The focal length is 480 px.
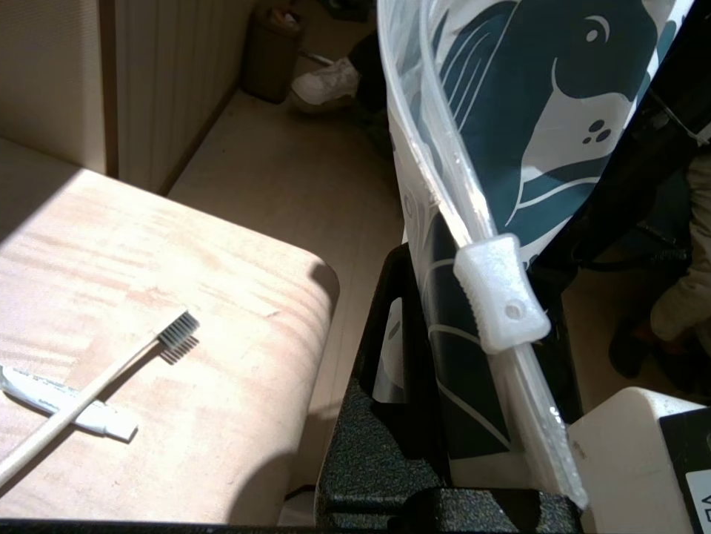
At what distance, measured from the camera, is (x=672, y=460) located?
18.1 cm

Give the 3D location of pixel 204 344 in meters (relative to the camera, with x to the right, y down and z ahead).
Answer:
(-0.090, 0.047, 0.295)

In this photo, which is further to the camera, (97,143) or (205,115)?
(205,115)

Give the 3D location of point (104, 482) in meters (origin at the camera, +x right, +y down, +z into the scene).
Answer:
(-0.118, 0.102, 0.232)

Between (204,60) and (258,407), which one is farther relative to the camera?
(204,60)

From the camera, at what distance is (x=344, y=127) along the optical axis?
1.899m

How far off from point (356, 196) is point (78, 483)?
1.457 m

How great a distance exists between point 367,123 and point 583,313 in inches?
41.68

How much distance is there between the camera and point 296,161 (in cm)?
165.9

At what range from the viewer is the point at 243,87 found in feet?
6.067

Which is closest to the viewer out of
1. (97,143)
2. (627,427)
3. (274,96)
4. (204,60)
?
(627,427)

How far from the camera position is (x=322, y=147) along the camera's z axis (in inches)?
69.30

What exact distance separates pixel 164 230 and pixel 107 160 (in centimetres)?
7.0

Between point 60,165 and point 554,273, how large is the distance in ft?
1.427

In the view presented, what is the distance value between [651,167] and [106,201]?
41.9cm

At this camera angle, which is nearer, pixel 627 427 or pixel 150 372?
pixel 627 427

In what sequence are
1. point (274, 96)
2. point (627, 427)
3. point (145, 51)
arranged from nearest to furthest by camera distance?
point (627, 427) < point (145, 51) < point (274, 96)

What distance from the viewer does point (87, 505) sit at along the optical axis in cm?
22.3

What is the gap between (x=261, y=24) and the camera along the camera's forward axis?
1.696 metres

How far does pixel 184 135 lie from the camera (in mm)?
1383

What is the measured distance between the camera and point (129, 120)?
965mm

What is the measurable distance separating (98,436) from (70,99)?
216 mm

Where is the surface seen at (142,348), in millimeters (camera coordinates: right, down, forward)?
(-113, 44, 264)
